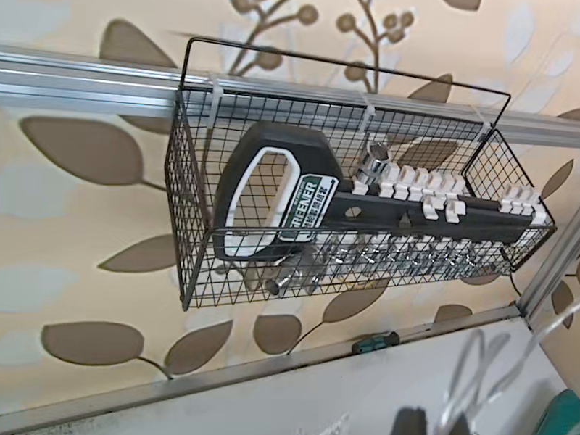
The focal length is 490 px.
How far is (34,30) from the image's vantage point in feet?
1.473

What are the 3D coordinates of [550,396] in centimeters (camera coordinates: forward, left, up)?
(80.1, -45.6, -30.1)

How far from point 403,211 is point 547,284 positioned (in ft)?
2.130

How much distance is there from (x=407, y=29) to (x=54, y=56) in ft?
1.025

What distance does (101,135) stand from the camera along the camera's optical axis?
502mm

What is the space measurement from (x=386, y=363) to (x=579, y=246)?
429 millimetres

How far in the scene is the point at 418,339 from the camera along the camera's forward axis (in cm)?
85.6

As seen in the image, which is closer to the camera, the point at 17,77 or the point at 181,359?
the point at 17,77

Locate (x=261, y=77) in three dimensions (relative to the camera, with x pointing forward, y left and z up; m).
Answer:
(0.496, 0.024, 0.130)

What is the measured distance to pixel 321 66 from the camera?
19.63 inches

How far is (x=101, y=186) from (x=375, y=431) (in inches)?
18.51

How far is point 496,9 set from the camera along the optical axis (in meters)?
0.490

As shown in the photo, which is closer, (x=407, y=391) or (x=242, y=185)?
(x=242, y=185)

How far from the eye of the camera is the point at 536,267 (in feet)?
2.941

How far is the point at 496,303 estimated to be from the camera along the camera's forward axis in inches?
36.79

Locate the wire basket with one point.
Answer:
[192,254]

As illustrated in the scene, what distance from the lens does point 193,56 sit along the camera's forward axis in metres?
0.476

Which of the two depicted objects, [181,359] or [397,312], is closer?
[181,359]
